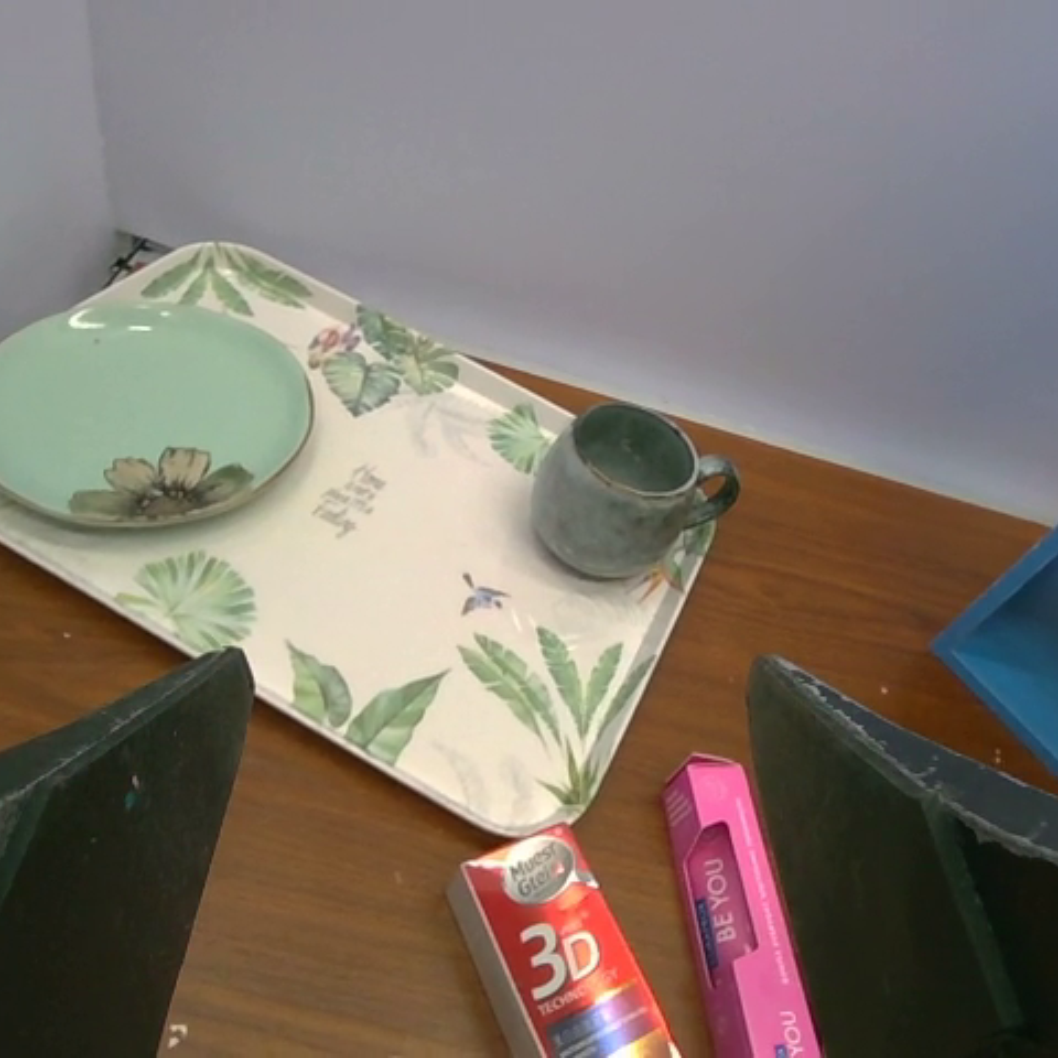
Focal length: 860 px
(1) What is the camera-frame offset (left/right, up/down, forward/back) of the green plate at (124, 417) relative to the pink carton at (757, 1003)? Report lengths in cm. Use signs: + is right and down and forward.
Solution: [-35.0, -27.9, 14.5]
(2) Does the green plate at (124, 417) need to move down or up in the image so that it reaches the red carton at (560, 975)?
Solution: down
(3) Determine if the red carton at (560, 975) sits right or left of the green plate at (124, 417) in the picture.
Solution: right
